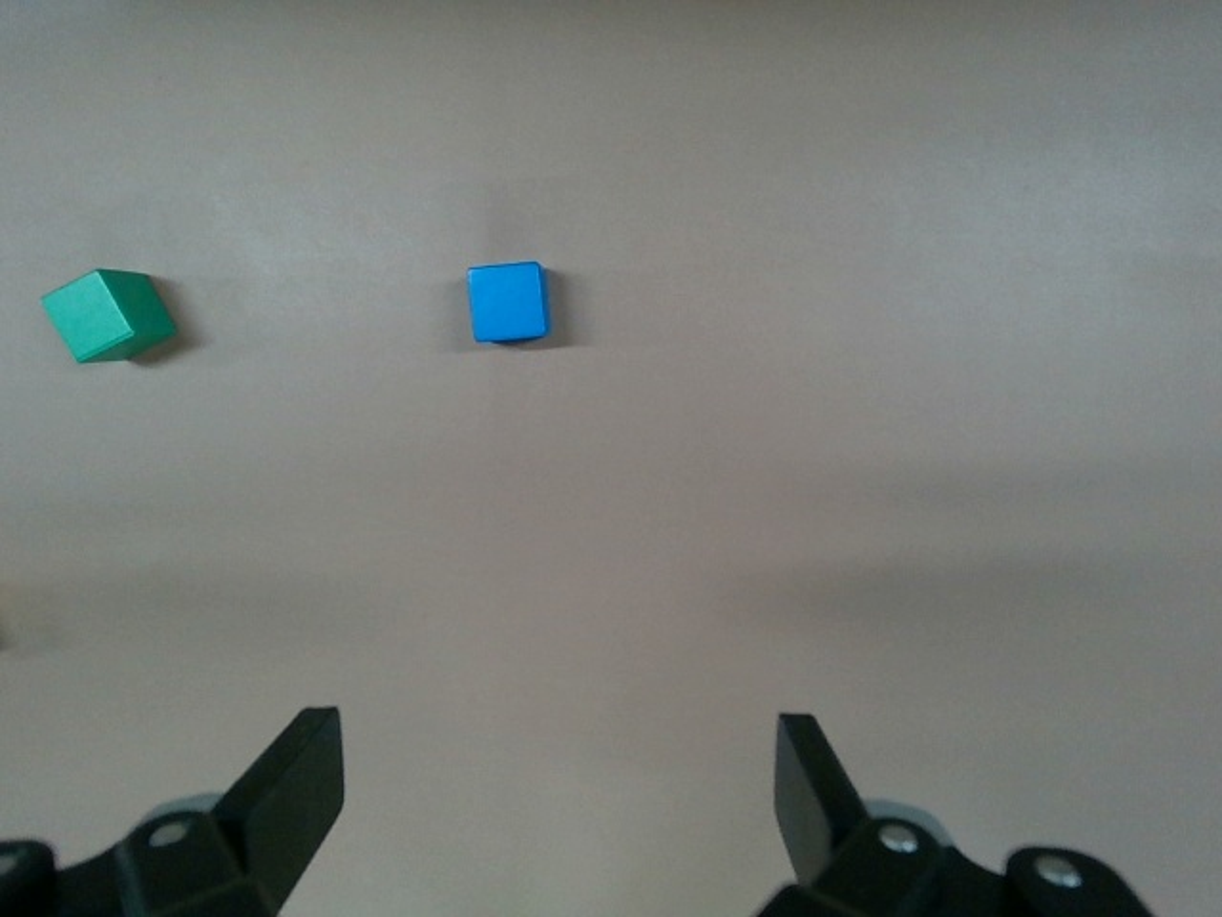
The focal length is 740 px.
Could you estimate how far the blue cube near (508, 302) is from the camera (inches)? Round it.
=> roughly 19 inches
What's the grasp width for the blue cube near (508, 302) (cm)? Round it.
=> roughly 5 centimetres
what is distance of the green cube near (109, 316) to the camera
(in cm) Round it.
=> roughly 50 centimetres
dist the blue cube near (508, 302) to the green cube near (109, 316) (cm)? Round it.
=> roughly 27 centimetres
